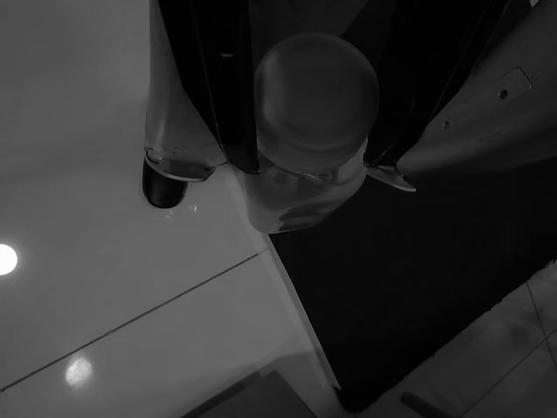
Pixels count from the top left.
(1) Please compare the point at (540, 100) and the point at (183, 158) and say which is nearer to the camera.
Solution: the point at (540, 100)
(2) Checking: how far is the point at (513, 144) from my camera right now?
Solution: 8.4 inches
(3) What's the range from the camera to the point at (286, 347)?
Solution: 25.7 inches
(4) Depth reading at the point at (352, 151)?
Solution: 3.6 inches
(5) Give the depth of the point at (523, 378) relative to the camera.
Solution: 38.2 inches
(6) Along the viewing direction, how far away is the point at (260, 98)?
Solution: 3.5 inches
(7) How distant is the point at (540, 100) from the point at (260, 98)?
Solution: 7.1 inches
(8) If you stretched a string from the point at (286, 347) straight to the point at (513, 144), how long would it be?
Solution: 21.5 inches
